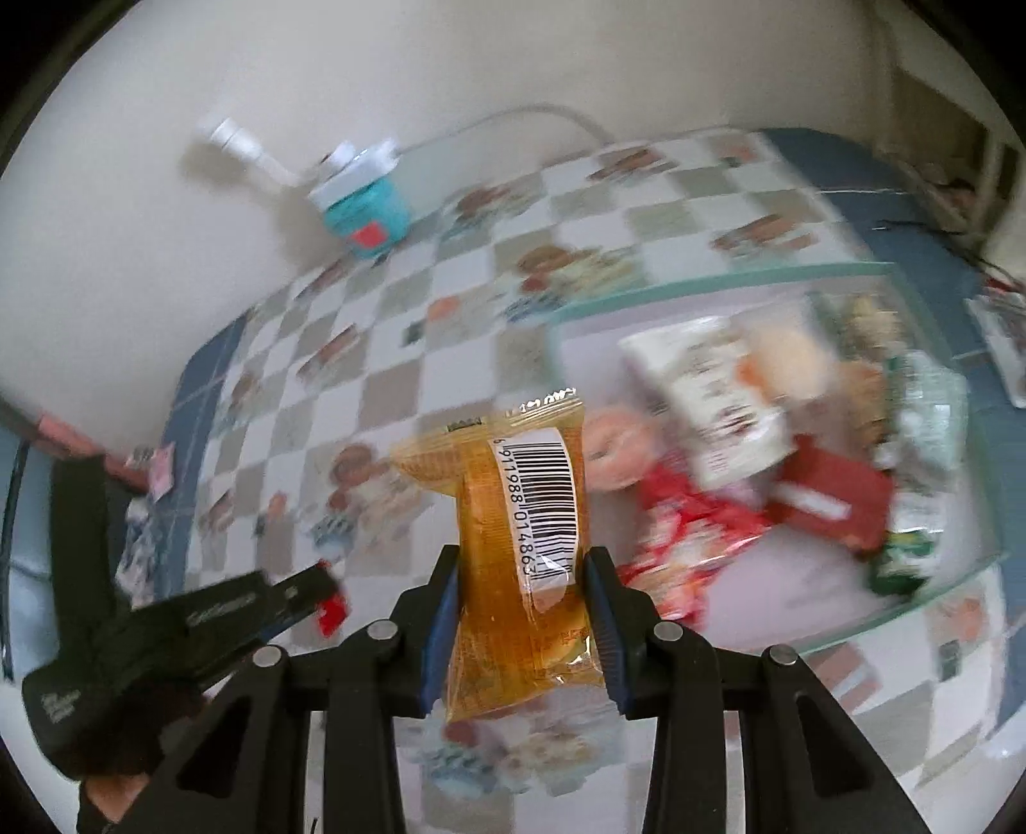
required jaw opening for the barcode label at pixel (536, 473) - 0.021 m
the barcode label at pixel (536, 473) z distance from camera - 0.120 m
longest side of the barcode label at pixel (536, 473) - 0.050 m
